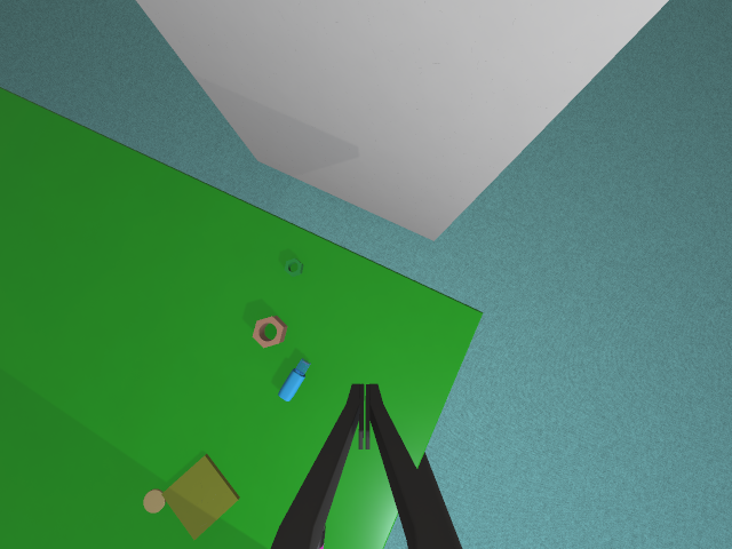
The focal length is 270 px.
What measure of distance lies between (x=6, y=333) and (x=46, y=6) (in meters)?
2.20

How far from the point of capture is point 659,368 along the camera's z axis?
3.814ft

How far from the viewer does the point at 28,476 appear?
31.3cm

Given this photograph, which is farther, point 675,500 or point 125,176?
point 675,500

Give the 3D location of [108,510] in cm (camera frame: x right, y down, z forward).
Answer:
(-29.1, 26.7, 30.7)

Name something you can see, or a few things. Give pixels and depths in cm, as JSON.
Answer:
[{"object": "plug", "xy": [294, 380], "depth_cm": 30.9}, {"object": "tile", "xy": [200, 496], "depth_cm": 30.4}, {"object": "nut", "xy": [262, 327], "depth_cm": 32.1}, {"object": "coin", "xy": [153, 501], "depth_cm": 30.6}]

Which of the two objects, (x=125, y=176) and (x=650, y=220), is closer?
(x=125, y=176)

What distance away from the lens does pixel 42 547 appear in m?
0.30

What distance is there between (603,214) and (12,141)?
1.80 m

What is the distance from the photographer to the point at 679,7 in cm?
137.2

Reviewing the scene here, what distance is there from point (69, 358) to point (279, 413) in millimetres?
264

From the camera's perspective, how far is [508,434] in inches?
44.80

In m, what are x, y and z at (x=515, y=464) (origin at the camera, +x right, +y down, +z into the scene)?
(0.616, 0.786, 1.123)

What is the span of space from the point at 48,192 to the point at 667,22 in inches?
96.84

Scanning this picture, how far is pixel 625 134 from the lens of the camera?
1293 mm

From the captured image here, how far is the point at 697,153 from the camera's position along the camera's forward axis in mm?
1277

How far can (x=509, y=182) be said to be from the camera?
1271 millimetres

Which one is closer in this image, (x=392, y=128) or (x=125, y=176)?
(x=125, y=176)
